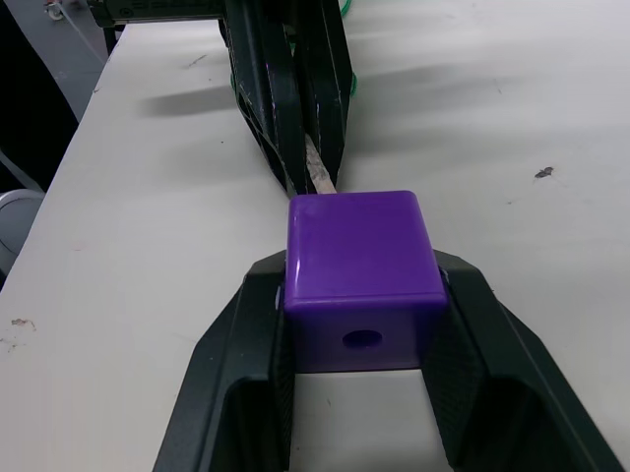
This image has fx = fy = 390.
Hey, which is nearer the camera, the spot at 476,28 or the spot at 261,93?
The spot at 261,93.

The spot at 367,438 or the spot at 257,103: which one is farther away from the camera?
The spot at 257,103.

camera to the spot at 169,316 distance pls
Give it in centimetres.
9.5 centimetres.

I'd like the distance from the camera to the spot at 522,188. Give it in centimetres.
11.6 centimetres.

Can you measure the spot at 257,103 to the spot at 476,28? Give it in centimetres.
13.6 centimetres.

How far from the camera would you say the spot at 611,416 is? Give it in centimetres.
7.7 centimetres.

